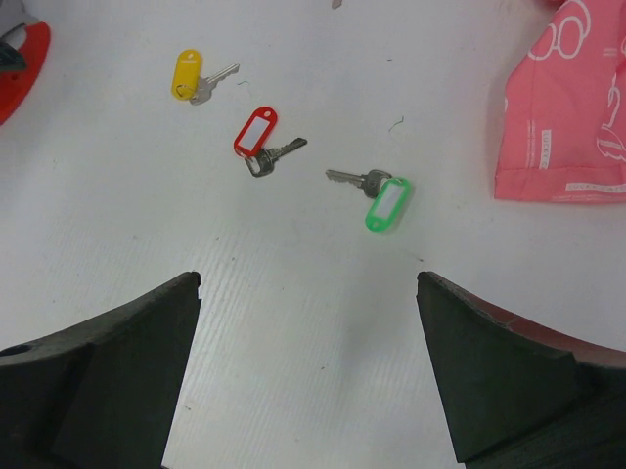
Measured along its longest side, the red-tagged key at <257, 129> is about 4.8 cm.
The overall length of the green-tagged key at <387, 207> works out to 4.7 cm.
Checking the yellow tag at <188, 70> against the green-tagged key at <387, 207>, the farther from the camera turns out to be the yellow tag.
